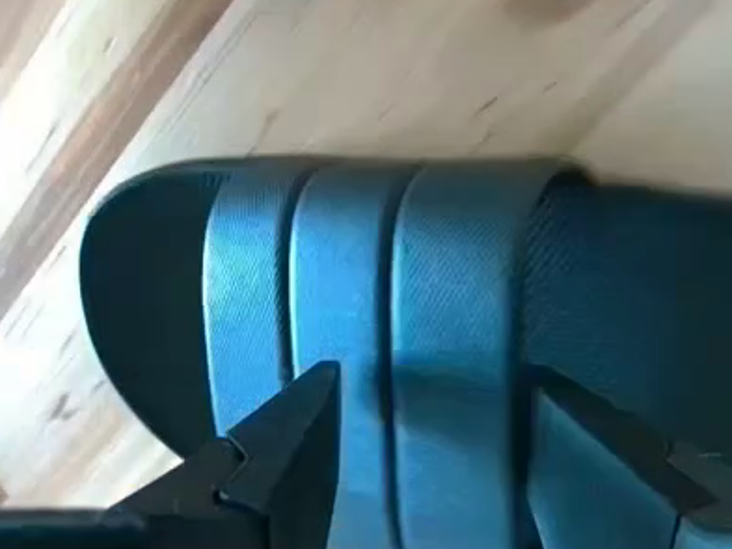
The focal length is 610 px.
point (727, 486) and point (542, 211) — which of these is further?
point (542, 211)

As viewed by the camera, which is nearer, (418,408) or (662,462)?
(662,462)

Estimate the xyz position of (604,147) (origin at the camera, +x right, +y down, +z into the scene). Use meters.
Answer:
(0.058, -0.031, 0.146)

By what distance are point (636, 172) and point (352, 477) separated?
97 mm

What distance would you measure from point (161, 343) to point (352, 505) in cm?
8.8

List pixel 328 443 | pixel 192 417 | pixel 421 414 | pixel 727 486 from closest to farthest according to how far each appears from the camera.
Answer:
pixel 727 486 < pixel 328 443 < pixel 421 414 < pixel 192 417

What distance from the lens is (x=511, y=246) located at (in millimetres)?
103

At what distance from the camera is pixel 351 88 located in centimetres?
16.3

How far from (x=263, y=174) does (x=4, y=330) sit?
0.418 feet

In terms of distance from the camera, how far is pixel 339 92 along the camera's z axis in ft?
0.54

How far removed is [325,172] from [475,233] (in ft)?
0.13

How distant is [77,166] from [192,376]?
77 mm

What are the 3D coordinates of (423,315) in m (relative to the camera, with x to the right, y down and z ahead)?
(0.011, 0.008, 0.110)

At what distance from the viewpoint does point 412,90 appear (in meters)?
0.16

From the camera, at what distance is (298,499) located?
0.237 feet

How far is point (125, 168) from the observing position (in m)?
0.19

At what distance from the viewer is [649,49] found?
140 mm

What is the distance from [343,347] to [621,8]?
10.2 centimetres

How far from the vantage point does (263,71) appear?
16.9 cm

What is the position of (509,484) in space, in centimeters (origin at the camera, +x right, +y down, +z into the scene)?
(2.6, 3.8, 10.6)

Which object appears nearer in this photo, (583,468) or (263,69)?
(583,468)

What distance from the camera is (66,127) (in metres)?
0.19

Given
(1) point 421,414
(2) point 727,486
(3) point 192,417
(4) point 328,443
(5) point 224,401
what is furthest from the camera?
(3) point 192,417
